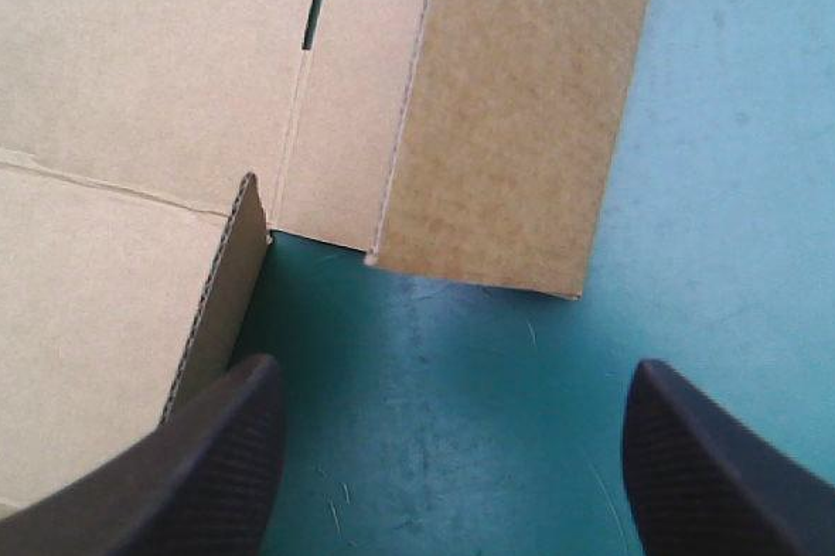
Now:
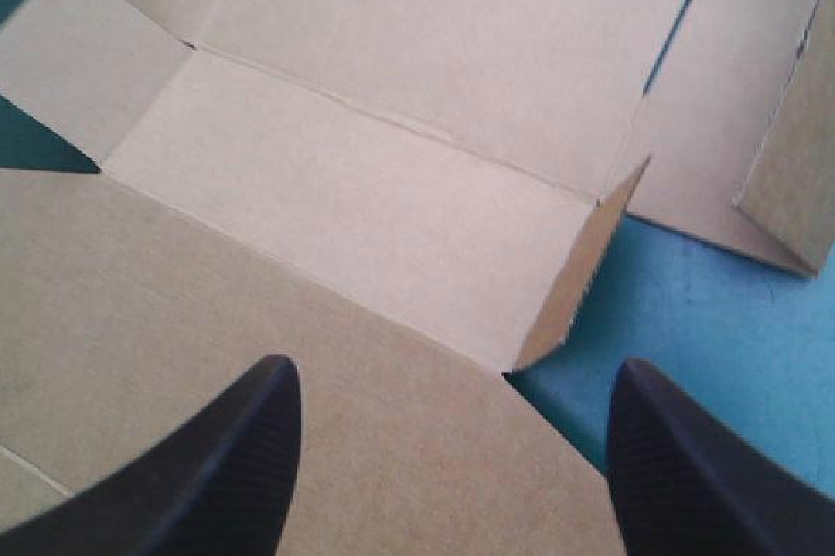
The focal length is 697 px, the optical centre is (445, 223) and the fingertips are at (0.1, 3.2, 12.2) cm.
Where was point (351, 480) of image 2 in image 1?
out of view
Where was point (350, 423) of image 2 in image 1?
out of view
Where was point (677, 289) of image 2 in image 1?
[403, 342]
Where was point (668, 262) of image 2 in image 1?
[386, 305]
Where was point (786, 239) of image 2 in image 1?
[505, 276]
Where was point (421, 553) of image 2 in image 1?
out of view
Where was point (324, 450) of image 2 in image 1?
out of view
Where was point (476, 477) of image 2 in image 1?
out of view
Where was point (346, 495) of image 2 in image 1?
out of view
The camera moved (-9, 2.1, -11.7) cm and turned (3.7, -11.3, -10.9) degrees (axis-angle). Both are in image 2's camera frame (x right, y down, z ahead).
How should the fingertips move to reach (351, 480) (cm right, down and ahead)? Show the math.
Same point in image 1: out of view, so can't triangulate
Depth ≈ 34.4 cm
Right of the camera = (x − centre x) × depth ÷ focal length = (351 − 445) × 34.4 ÷ 697 = -4.6 cm
Down from the camera = (y − centre y) × depth ÷ focal length = (480 − 223) × 34.4 ÷ 697 = 12.7 cm
Offset = (right, down, depth) − fingertips = (-4.6, 12.7, 34.4) − (0.1, 3.2, 12.2) = (-4.7, 9.5, 22.2) cm
Between the fingers? no
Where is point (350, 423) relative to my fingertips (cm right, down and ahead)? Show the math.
Same point in image 1: out of view, so can't triangulate
Depth ≈ 35.3 cm
Right of the camera = (x − centre x) × depth ÷ focal length = (350 − 445) × 35.3 ÷ 697 = -4.8 cm
Down from the camera = (y − centre y) × depth ÷ focal length = (423 − 223) × 35.3 ÷ 697 = 10.1 cm
Offset = (right, down, depth) − fingertips = (-4.8, 10.1, 35.3) − (0.1, 3.2, 12.2) = (-4.9, 6.9, 23.1) cm
Between the fingers? no
